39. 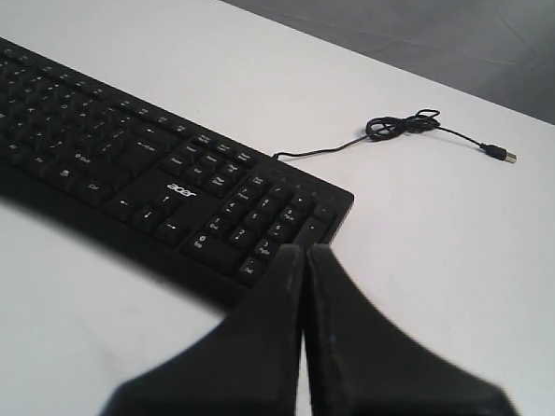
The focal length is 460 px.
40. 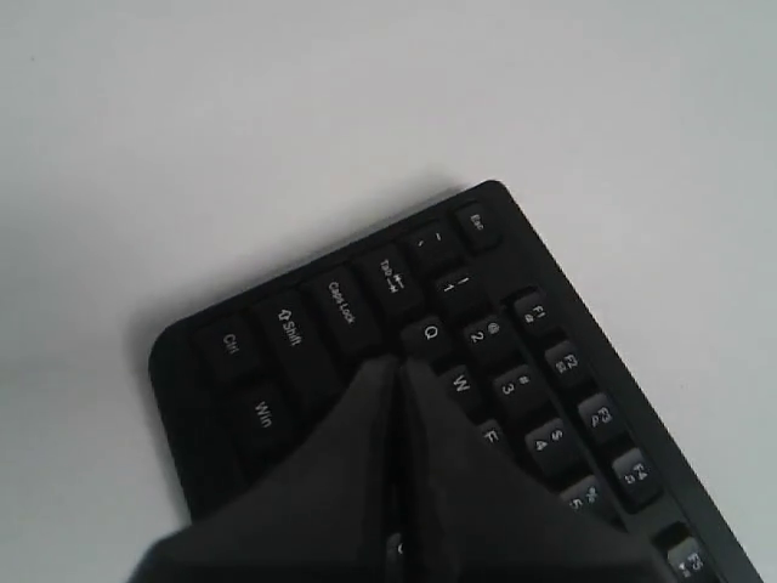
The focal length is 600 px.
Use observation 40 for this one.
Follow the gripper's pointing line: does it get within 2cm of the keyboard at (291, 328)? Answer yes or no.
no
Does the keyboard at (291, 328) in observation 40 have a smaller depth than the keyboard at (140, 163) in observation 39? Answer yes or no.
yes
